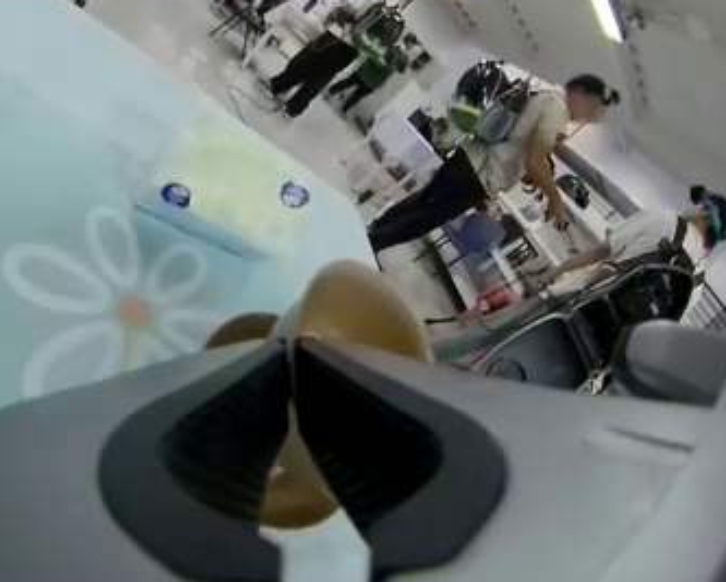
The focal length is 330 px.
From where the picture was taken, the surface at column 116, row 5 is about 1197 mm away.
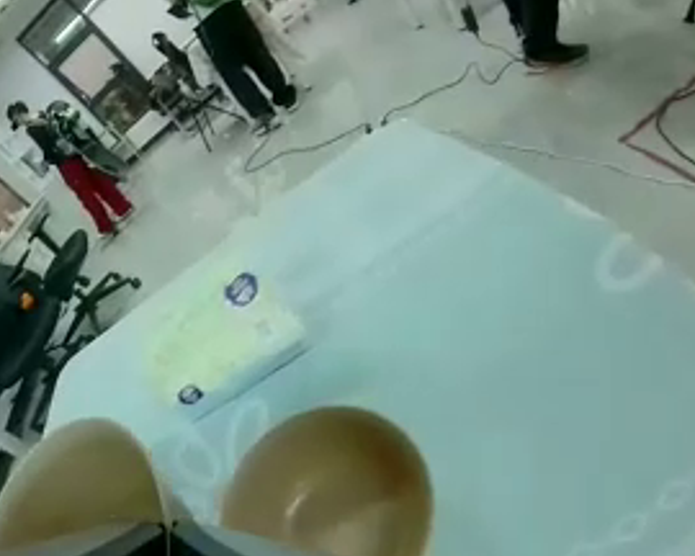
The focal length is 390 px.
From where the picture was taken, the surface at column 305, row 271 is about 391 mm away.
